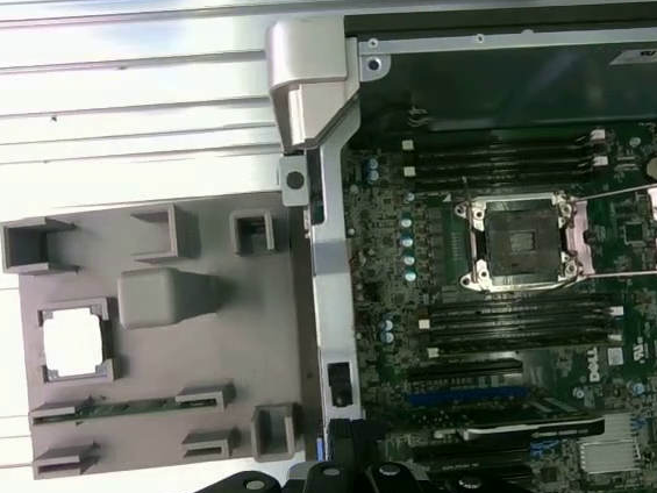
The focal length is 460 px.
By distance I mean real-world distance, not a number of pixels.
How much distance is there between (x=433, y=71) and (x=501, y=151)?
0.15m

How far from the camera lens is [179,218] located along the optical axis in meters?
0.34

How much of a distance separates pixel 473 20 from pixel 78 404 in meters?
0.37

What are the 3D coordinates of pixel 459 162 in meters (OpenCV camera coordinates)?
(0.104, -0.067, 0.369)

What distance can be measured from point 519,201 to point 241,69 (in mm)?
251

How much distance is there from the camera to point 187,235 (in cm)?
35.9

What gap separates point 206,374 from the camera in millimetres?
361

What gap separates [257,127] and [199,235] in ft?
0.33

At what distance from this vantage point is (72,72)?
1.255 ft

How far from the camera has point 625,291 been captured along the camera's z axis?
367 mm

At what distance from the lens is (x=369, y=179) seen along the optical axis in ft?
1.19

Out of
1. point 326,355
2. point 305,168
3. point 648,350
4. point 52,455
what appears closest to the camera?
point 326,355

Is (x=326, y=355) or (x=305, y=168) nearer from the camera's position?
(x=326, y=355)

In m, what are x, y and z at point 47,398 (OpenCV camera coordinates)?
(-0.223, 0.120, 0.354)

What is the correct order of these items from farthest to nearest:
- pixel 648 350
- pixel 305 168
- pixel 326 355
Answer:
pixel 648 350 > pixel 305 168 > pixel 326 355

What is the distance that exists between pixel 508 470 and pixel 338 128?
29.5 centimetres

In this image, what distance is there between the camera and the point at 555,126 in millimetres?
373

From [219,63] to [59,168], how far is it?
157 mm

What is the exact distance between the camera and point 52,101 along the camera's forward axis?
38.0 cm

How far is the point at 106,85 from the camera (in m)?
0.38

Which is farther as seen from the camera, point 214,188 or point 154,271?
point 214,188

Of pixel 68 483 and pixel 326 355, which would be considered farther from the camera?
pixel 68 483

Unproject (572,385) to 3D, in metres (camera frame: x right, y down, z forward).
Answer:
(0.193, 0.110, 0.360)
